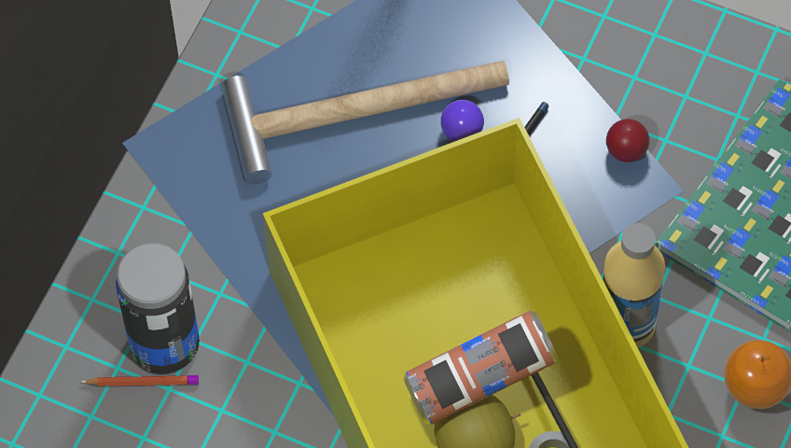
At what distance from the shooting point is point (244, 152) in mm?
2720

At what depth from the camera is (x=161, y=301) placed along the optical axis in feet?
8.225

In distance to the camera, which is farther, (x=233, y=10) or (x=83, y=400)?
(x=233, y=10)

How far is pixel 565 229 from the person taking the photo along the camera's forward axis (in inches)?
101.83

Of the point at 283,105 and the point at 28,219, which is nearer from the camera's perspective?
the point at 283,105

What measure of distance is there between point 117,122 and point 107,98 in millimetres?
70

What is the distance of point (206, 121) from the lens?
9.072 ft

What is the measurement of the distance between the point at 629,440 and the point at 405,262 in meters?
0.280

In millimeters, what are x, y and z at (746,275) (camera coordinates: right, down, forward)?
(335, 49, 2661)

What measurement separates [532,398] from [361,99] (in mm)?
353

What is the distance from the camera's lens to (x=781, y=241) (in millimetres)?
2678

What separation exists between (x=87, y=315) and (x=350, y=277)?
0.254 m

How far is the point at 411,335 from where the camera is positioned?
264.9 cm

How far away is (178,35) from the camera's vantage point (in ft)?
11.689

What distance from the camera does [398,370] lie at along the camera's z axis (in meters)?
2.632

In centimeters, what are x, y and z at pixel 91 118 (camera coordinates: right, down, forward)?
(-35.1, -12.3, 322.4)

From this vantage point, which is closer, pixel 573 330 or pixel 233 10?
pixel 573 330
